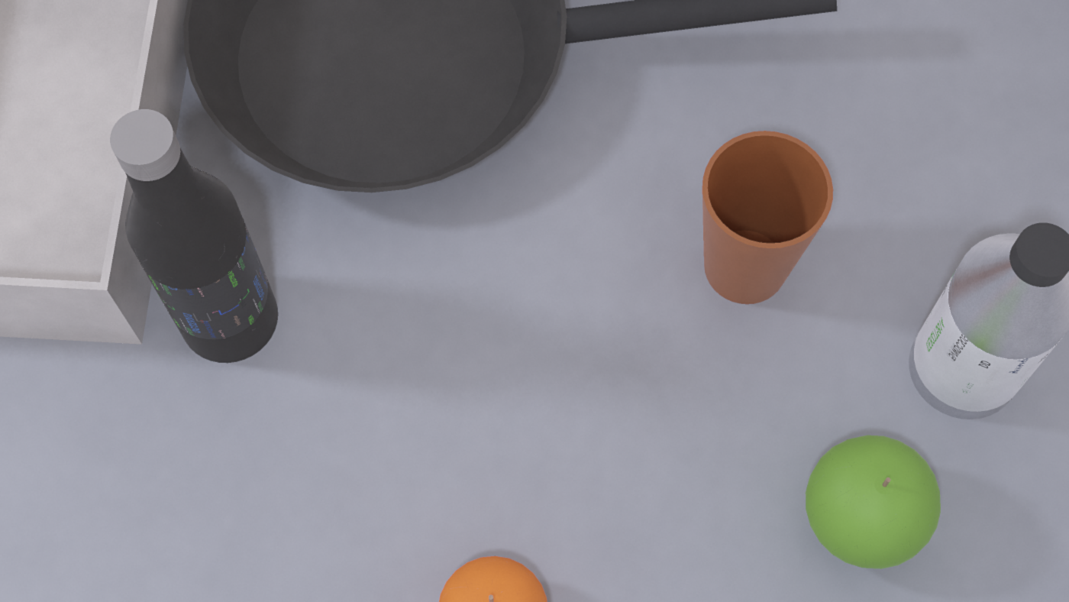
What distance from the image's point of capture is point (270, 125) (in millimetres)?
1028

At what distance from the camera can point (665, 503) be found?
0.936 m

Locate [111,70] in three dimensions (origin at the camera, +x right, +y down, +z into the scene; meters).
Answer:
(-0.274, -0.149, 1.045)

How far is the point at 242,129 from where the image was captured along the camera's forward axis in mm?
1002

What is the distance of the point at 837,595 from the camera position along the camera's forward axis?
915 millimetres

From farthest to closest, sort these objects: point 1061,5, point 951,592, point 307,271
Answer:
point 1061,5, point 307,271, point 951,592

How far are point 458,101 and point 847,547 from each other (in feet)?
1.231

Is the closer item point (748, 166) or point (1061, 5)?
point (748, 166)

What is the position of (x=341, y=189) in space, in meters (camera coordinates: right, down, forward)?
(-0.115, -0.066, 0.965)

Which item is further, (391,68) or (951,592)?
(391,68)

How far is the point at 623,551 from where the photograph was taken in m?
0.926

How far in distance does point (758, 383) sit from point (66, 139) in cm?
46.2

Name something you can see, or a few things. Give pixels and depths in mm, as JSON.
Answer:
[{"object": "bottle", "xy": [994, 322], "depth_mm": 841}]

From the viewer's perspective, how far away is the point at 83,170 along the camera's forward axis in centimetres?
101.7

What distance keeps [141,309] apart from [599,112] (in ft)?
1.023

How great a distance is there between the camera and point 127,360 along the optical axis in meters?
0.972

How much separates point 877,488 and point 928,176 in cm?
24.1

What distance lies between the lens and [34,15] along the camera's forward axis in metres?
1.061
